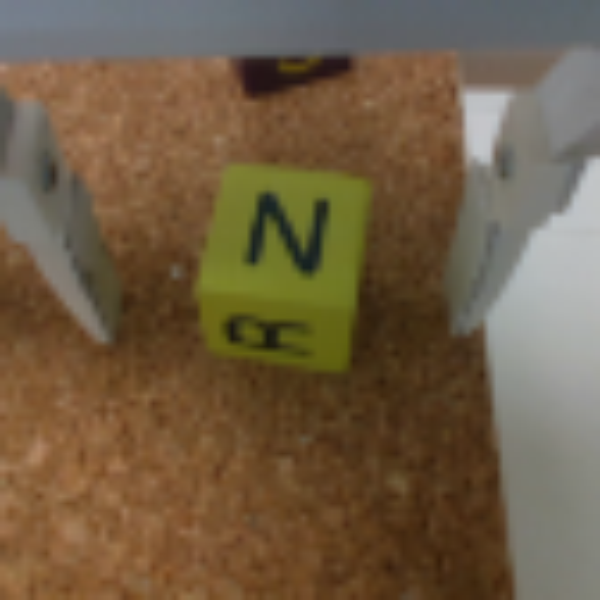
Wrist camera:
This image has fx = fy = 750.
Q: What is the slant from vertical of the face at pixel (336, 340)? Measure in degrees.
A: 0
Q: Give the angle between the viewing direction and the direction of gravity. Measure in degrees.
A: 30
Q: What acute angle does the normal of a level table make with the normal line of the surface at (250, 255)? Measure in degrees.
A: 2
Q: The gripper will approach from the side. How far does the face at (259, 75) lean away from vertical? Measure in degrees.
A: 3
